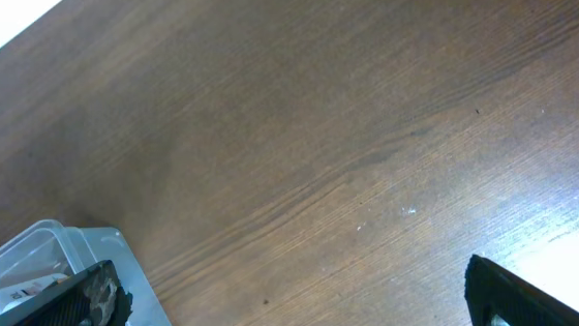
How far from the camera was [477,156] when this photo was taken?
34.7cm

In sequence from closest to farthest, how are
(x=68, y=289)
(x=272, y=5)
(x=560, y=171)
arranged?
(x=68, y=289)
(x=560, y=171)
(x=272, y=5)

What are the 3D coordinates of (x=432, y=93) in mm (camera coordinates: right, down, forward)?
(152, -74, 360)

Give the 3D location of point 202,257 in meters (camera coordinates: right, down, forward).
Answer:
(-0.099, 0.107, 0.379)

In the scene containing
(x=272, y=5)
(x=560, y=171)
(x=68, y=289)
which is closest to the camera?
(x=68, y=289)

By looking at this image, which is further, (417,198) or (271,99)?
(271,99)

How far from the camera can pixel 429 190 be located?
1.149 ft

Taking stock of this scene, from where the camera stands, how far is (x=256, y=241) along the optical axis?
37.2 centimetres

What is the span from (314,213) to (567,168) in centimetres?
25.1

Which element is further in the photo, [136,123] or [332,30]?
[136,123]

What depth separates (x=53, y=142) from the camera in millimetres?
427

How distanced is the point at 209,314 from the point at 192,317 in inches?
0.79

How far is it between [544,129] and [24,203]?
61.3 centimetres

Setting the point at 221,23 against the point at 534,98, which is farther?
the point at 221,23

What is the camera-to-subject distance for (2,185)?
43.3 cm

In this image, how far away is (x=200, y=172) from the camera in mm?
391

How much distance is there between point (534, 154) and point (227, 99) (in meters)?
0.33

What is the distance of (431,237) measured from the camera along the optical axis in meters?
0.34

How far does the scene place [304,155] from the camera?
374 mm

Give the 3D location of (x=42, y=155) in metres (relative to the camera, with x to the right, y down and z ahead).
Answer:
(-0.324, -0.010, 0.427)

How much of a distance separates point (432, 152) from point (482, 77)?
0.10 metres

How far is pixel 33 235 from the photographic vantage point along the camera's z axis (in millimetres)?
306

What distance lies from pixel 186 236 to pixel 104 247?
0.09 metres
